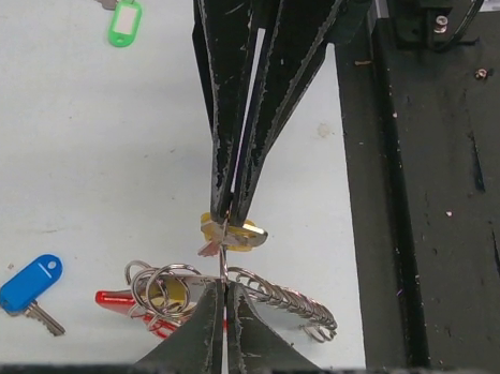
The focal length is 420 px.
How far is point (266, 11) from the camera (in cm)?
11.0
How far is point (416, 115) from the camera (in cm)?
33.6
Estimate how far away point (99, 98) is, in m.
0.340
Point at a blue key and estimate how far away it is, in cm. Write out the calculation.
Pixel: (41, 272)
Edges: (2, 307), (57, 258)
Size in the image = √((57 - 2)² + (307 - 258)²) = 74 px
True size ≈ 4.9 cm
Depth = focal length · true size / size in the image = 420 · 4.9 / 74 = 27.8 cm
